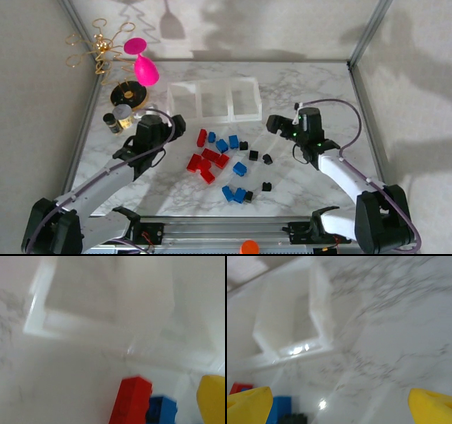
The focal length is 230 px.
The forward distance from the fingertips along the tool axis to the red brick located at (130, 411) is 75 mm.
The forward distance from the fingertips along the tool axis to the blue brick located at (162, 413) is 83 mm.
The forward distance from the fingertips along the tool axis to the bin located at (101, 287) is 204 mm.
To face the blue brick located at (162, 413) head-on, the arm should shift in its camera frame down.
